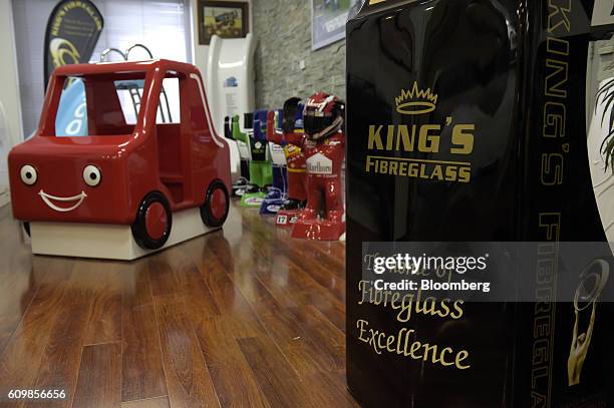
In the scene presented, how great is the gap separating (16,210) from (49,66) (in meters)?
3.28

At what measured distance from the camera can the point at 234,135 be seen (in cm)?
392

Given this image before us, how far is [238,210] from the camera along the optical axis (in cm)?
348

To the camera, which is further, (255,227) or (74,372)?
(255,227)

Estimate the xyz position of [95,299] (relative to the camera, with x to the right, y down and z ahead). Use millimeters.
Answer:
(-717, 323, 1692)

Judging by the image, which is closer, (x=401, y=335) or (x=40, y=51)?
(x=401, y=335)

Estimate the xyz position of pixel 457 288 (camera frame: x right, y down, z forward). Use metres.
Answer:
(0.23, 0.13, 0.76)

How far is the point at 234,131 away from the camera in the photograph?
389cm

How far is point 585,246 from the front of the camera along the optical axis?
0.75 metres

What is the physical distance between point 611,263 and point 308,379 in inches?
25.8

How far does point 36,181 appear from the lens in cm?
216

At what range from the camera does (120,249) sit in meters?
2.17

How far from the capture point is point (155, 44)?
5305 millimetres

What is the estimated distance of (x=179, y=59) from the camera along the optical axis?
17.8 feet

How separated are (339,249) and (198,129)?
0.95 meters

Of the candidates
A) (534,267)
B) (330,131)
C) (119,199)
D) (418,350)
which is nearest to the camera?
(534,267)

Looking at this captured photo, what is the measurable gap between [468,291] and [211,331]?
2.82 feet

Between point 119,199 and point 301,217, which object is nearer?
point 119,199

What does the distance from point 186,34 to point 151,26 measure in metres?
0.36

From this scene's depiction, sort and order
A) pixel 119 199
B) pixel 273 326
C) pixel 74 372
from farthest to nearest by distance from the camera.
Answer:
pixel 119 199
pixel 273 326
pixel 74 372

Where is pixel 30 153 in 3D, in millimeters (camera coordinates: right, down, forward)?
(-1196, -217, 2158)

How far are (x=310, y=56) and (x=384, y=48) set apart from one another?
3.30 meters

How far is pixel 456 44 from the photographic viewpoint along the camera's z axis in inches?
27.5
